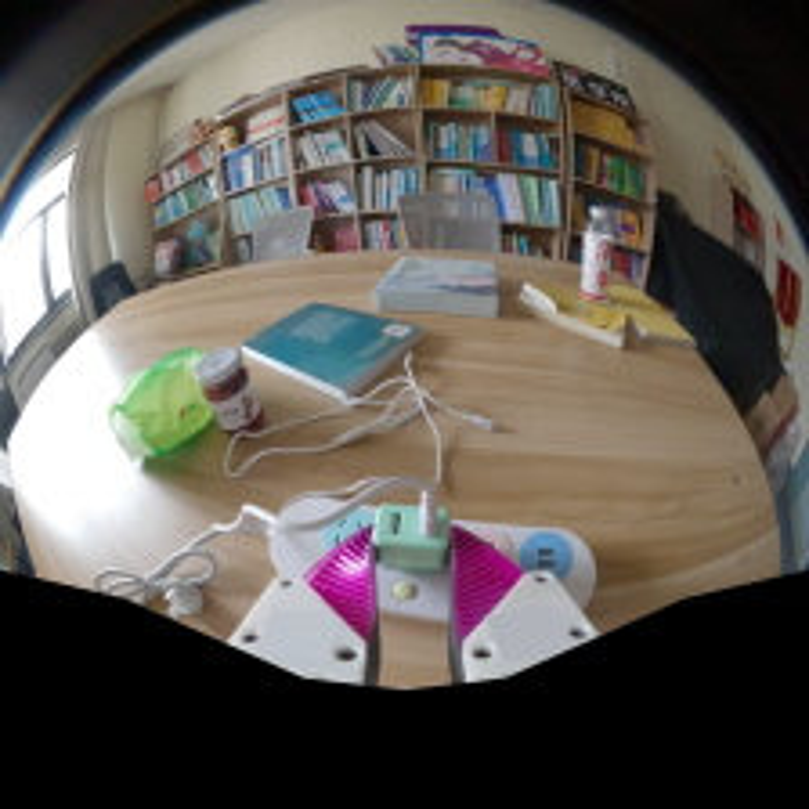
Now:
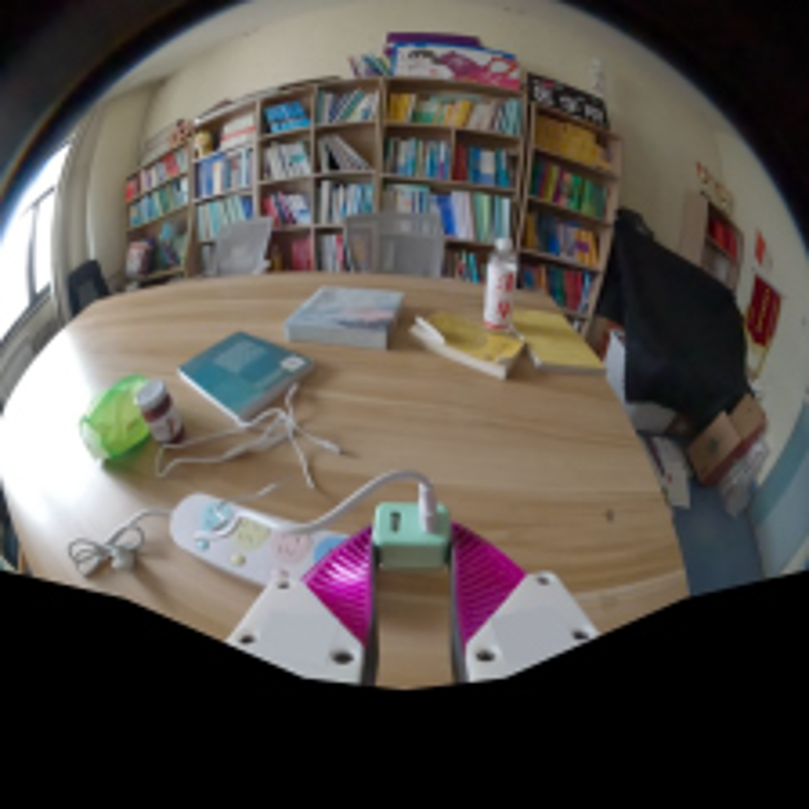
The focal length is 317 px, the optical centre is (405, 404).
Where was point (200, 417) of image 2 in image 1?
[284, 397]
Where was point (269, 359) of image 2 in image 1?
[364, 327]
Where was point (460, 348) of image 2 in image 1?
[572, 316]
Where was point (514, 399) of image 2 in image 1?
[635, 368]
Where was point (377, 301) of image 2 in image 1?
[472, 269]
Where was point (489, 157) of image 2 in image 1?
[530, 139]
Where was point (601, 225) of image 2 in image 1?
[643, 207]
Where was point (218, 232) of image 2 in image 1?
[254, 225]
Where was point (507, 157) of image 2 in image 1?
[547, 139]
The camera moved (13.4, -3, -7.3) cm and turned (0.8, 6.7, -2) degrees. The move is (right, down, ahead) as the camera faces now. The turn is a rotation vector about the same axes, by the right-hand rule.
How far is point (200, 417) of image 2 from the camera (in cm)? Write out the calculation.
Match in image 1: (284, 397)
Lens distortion: too large to triangulate
Depth ≈ 43.3 cm
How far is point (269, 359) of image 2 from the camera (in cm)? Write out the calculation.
Match in image 1: (364, 327)
Lens distortion: too large to triangulate
Depth ≈ 52.9 cm
